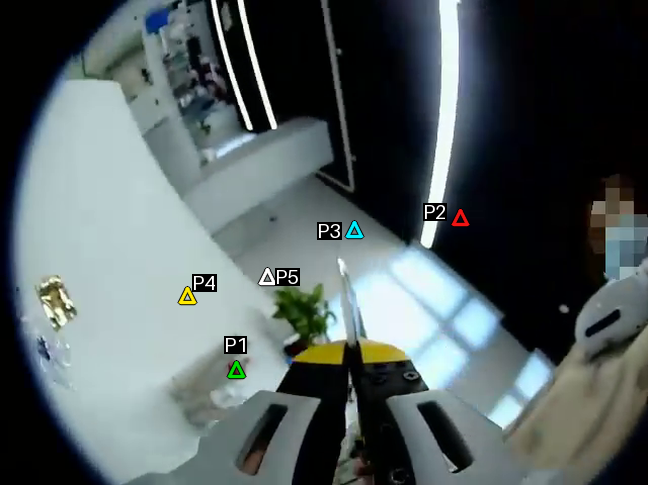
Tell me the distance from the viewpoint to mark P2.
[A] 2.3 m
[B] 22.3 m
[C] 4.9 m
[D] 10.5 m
[A] 2.3 m
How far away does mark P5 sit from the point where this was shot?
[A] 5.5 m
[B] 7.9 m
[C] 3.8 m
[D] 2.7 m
[D] 2.7 m
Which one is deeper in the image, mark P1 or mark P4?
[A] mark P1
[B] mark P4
[B] mark P4
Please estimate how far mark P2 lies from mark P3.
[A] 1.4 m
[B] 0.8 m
[A] 1.4 m
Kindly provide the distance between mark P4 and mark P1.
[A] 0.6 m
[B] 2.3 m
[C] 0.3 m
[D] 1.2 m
[C] 0.3 m
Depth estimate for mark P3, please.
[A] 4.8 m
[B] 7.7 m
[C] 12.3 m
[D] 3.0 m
[D] 3.0 m
